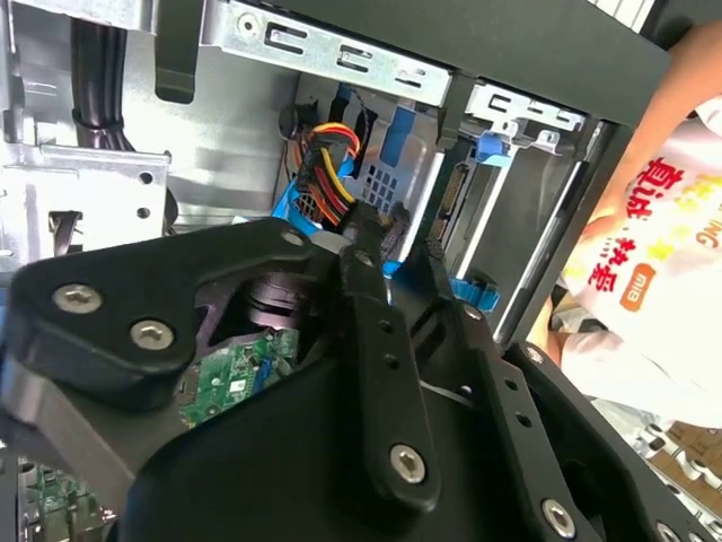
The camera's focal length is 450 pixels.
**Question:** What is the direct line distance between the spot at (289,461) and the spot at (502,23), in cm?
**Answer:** 15.0 centimetres.

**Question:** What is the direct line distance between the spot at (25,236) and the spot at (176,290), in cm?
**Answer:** 6.2 centimetres.

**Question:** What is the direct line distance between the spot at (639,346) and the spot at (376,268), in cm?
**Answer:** 74.8 centimetres.

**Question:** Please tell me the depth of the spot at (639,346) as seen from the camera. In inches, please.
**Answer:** 27.9 inches.

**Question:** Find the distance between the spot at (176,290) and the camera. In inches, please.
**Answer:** 3.1 inches.

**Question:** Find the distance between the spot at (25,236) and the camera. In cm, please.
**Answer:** 11.1 centimetres.

